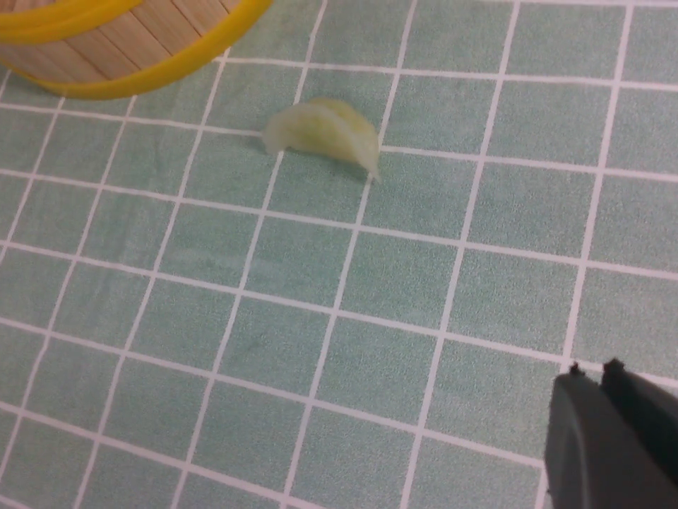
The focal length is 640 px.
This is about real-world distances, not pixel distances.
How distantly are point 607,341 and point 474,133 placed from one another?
0.107m

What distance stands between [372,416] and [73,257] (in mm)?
181

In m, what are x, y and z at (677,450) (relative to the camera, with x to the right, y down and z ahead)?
(0.046, 0.026, 0.086)

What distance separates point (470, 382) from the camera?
25.7 cm

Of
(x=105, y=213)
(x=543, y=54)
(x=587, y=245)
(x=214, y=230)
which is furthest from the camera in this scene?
(x=105, y=213)

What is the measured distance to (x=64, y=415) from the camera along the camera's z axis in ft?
1.014

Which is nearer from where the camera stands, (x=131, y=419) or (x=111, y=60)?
(x=131, y=419)

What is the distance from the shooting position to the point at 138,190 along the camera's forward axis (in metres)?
0.338

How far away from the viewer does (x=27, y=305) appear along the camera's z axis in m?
0.336

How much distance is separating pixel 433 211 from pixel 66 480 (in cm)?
21.0

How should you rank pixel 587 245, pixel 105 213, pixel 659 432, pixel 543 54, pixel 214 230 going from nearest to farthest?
pixel 659 432, pixel 587 245, pixel 543 54, pixel 214 230, pixel 105 213

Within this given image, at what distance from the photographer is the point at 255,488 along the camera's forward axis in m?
0.270

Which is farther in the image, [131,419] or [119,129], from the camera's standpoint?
[119,129]

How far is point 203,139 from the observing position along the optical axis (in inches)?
13.21

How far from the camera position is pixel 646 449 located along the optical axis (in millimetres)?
88

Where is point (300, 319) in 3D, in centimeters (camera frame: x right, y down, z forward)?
(-1.7, 3.0, 28.8)

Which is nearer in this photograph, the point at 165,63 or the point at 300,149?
the point at 300,149

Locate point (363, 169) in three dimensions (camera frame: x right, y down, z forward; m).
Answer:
(0.012, -0.040, 0.303)

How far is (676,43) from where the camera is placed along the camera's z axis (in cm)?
27.5

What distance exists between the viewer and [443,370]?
0.262 metres

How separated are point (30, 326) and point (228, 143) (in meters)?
0.139

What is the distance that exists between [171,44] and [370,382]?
0.199m

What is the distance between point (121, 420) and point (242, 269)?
90 mm
